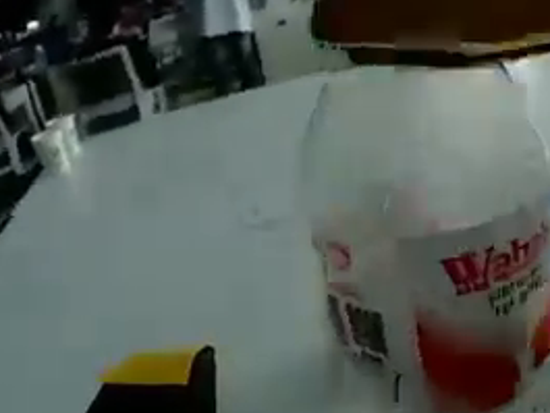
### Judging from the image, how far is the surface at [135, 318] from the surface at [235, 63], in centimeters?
254.9 cm

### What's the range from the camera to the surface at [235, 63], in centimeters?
272.7 cm

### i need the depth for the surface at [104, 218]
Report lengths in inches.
23.1 in

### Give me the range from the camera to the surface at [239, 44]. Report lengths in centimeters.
269.5 cm

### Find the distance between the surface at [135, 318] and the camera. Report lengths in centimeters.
38.6 cm

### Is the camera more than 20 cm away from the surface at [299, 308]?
yes

